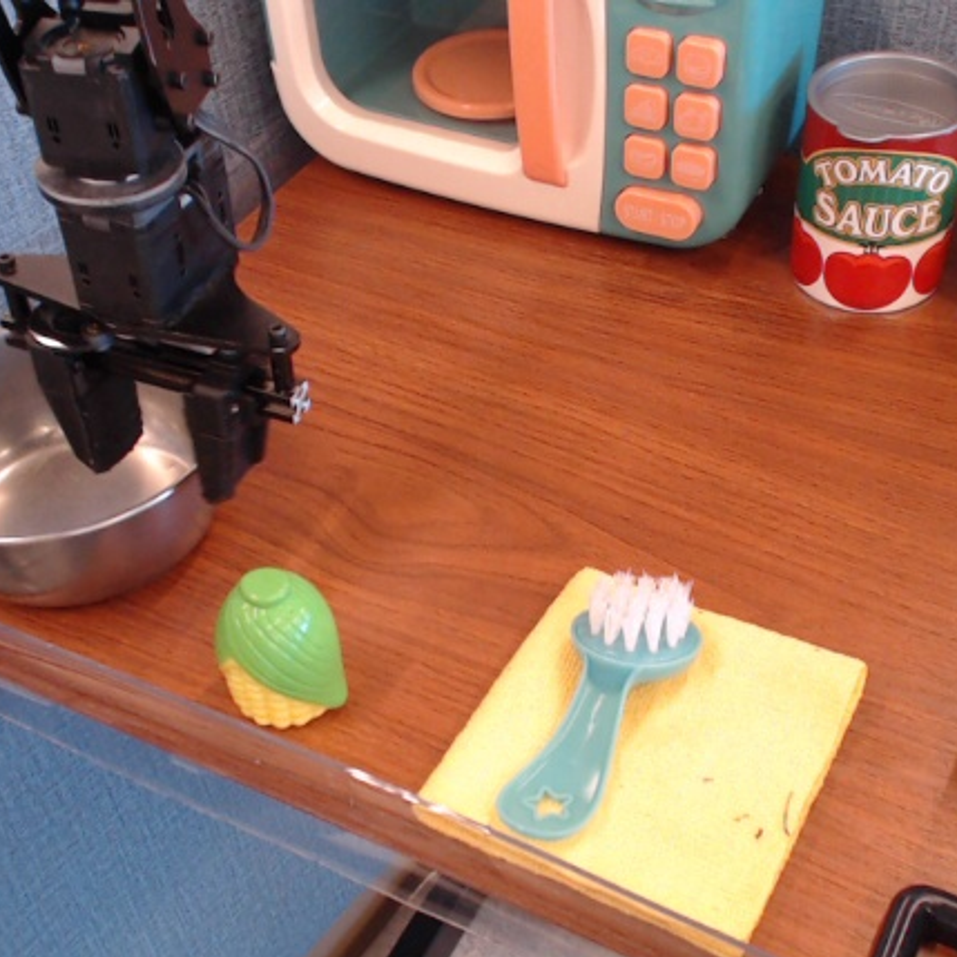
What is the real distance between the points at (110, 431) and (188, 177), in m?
0.10
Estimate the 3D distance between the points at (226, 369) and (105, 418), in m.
0.06
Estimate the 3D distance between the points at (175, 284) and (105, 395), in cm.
6.3
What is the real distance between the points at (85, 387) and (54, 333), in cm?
2.0
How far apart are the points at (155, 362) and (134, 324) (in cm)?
1.9
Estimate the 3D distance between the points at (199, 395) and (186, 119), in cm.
8.0
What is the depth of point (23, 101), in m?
0.36
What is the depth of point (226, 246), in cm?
41.8
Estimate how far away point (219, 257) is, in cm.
41.6
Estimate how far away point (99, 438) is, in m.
0.44
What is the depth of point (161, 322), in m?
0.40
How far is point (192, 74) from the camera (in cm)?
37.0
